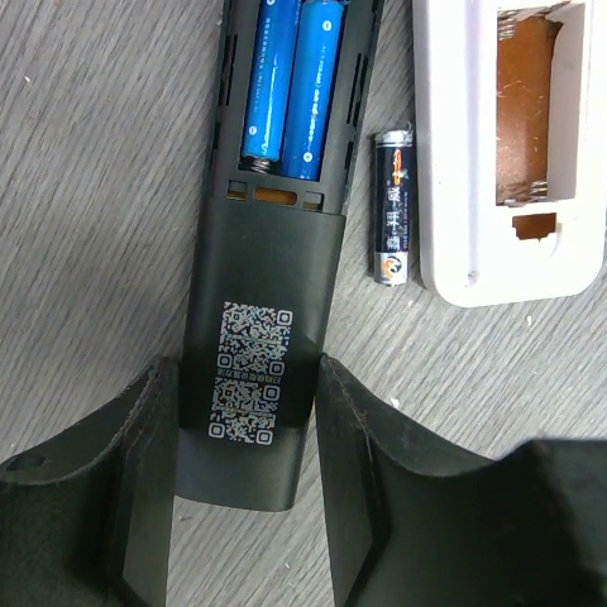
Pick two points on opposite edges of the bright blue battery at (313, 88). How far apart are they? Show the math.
Real size ~ 1.0 cm
Opposite edges: (291, 85), (332, 91)
Size in pixels = sqrt((332 - 291)**2 + (91 - 85)**2) = 41 px
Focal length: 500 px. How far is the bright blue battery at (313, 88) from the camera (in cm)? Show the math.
Distance from the camera = focal length * real size / size in pixels = 500 * 1.0 / 41 = 12.2 cm
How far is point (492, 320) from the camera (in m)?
0.155
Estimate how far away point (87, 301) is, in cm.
14.6
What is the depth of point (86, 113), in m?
0.133
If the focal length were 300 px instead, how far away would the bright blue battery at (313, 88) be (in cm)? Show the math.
Distance from the camera = focal length * real size / size in pixels = 300 * 1.0 / 41 = 7.3 cm
